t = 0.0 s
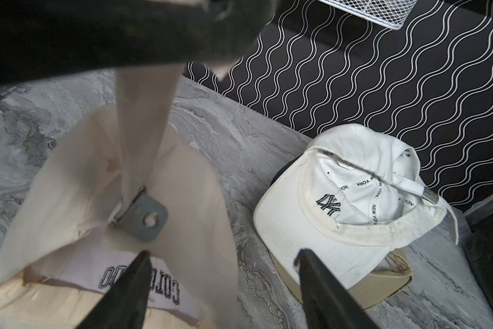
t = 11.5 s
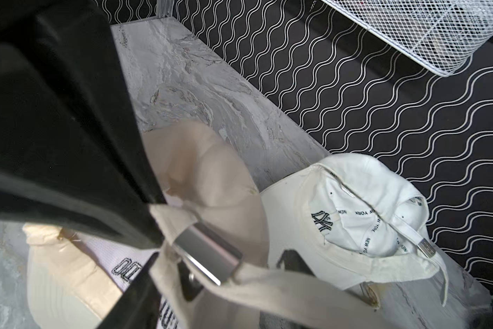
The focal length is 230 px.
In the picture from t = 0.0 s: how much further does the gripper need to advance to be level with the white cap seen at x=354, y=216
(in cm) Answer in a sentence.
Depth-wise, along the approach, the white cap seen at x=354, y=216 lies in front of the fingers by 21.3 cm.
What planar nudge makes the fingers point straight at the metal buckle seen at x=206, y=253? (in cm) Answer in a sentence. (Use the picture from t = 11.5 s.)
The end effector points straight at the metal buckle seen at x=206, y=253 after shifting 0.7 cm to the left and 2.0 cm up.
